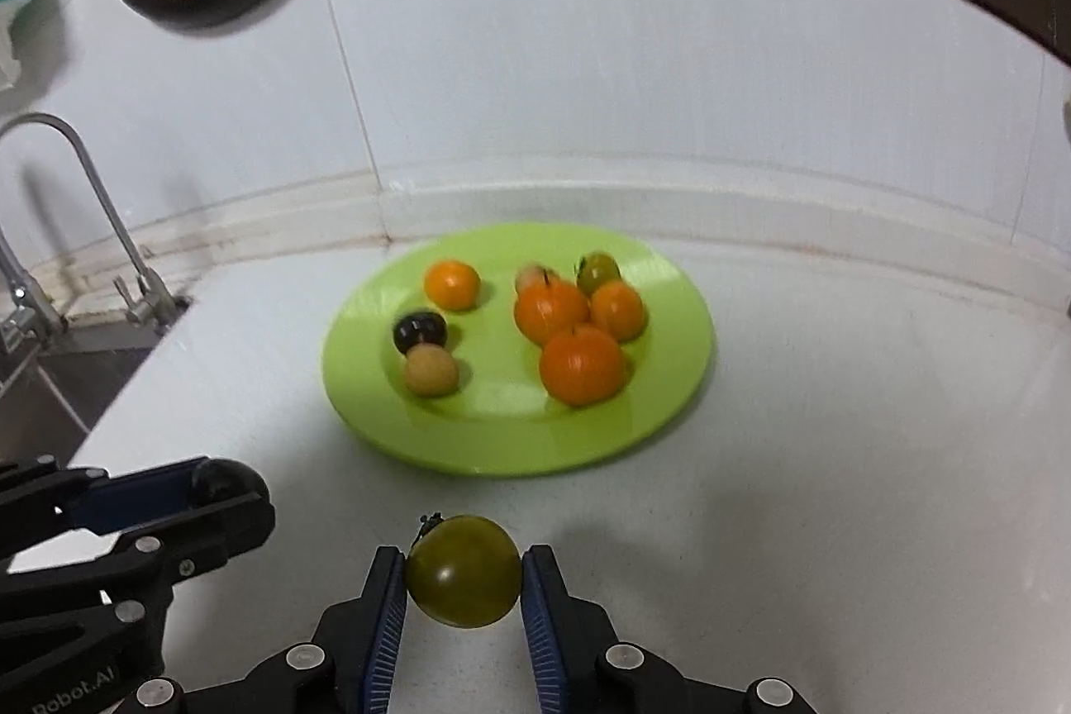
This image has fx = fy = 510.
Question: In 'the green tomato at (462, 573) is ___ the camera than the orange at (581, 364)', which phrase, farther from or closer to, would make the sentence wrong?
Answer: farther from

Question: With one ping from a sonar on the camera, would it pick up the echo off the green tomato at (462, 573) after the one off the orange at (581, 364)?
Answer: no

